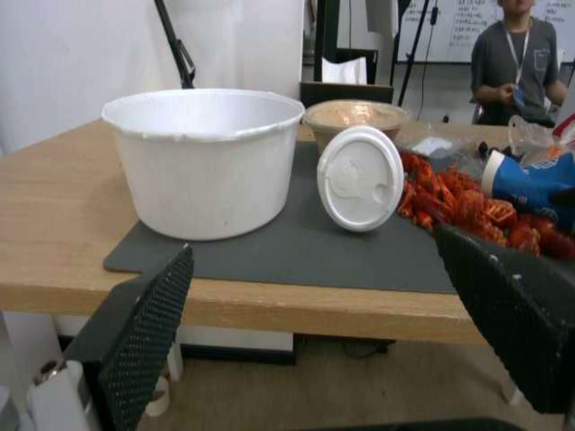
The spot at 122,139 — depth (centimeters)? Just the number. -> 28.8
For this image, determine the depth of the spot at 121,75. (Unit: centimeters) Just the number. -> 84.0
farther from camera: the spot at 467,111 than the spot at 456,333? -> Yes.
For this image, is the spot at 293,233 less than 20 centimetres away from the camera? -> No.
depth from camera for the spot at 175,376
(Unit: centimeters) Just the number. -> 109.4
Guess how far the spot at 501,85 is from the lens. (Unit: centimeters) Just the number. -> 174.0
